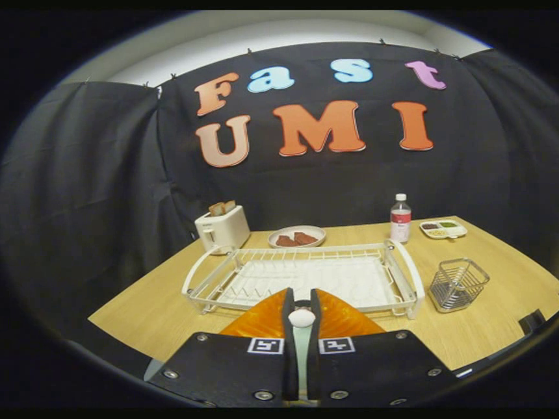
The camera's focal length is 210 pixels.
- How far is the divided snack tray at 443,228 located from the white toaster at 221,228 in millimeters?
- 745 millimeters
- Say how far the wooden table at 153,306 is from the white dish rack at 303,277. Measure in millimeters.
- 374 millimeters
- Okay, how far behind the white dish rack at 303,277 does the white toaster at 221,228 sit in millimeters?
- 161 millimeters
- In this picture, how far from the camera is the wooden table at 153,306 in millimeters?
- 384 millimeters
- Along the camera's optical axis, how much farther is the divided snack tray at 443,228 than the surface at 234,301 in millimeters?
- 168 millimeters
- Does the surface at 210,315 or the surface at 160,147 sit farther from the camera?
- The surface at 160,147
- Estimate the camera's range to the surface at 129,147. Measure in millimeters.
- 820 millimeters
